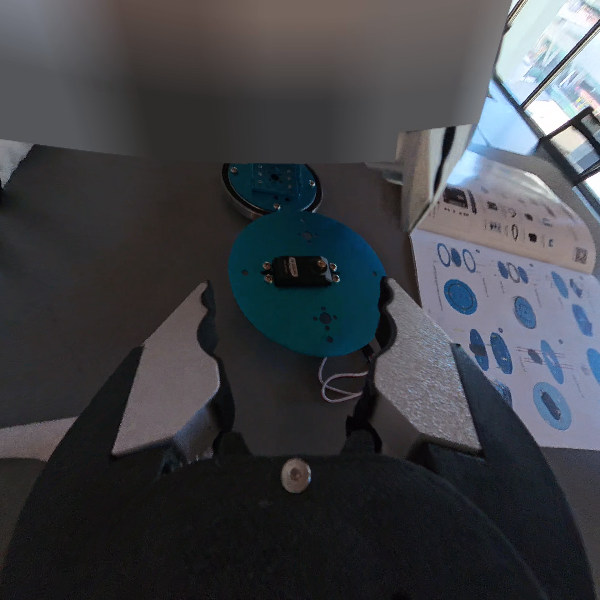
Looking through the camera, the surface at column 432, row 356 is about 83 mm away.
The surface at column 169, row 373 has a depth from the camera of 77 mm.
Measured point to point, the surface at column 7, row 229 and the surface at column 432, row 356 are 263 mm apart.
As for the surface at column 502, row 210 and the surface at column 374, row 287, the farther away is the surface at column 502, row 210.
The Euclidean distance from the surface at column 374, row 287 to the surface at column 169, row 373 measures 153 mm.
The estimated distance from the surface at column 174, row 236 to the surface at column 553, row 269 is 439 mm.
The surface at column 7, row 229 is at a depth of 169 mm.
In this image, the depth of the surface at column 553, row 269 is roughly 319 mm.
